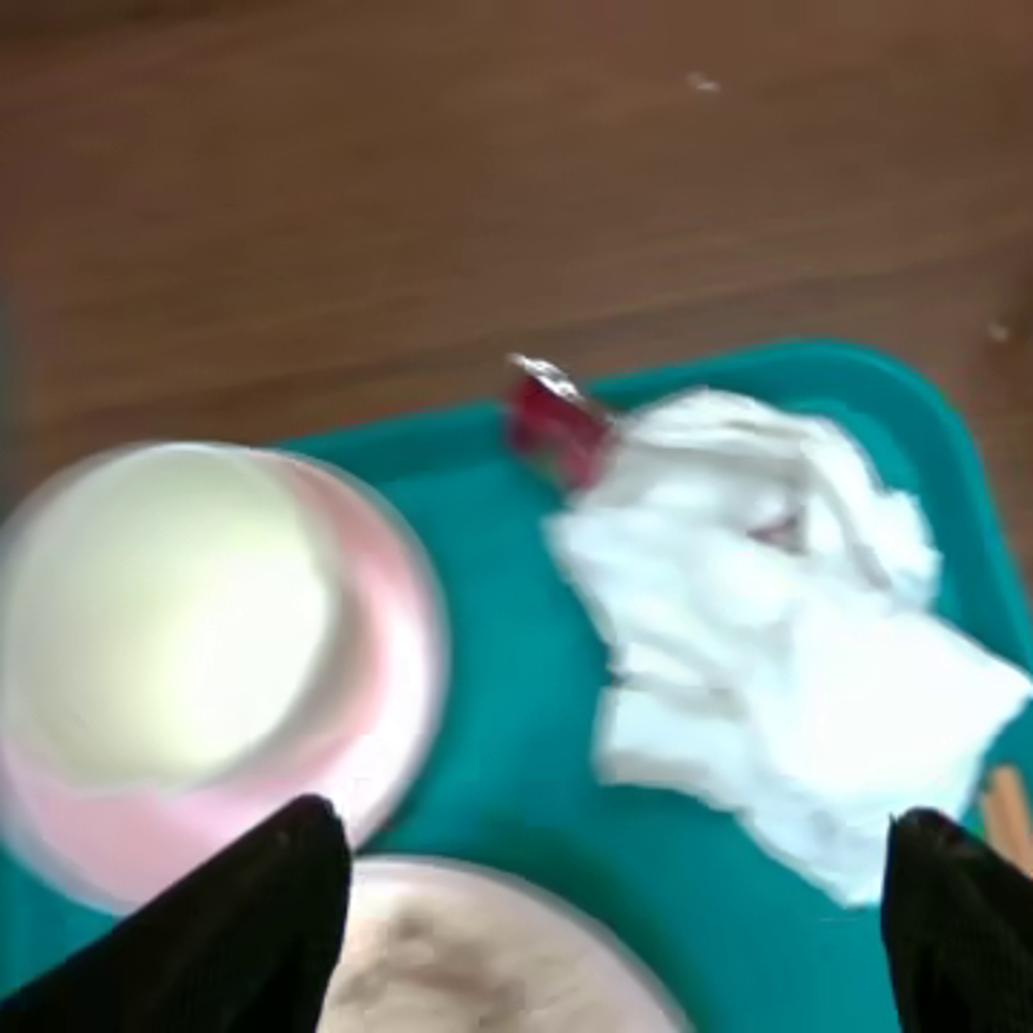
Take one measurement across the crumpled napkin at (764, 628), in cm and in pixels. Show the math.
Real size ≈ 13.6 cm
Edge pixels: (563, 508), (984, 761)
Size in the image = √((984 − 563)² + (761 − 508)²) = 491 px
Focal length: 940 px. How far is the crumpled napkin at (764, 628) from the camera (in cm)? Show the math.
Depth = focal length × real size ÷ size in the image = 940 × 13.6 ÷ 491 = 26.0 cm
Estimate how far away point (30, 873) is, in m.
0.264
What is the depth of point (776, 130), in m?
0.337
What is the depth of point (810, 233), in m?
0.325
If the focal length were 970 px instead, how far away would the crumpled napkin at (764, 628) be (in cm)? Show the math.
Depth = focal length × real size ÷ size in the image = 970 × 13.6 ÷ 491 = 26.9 cm
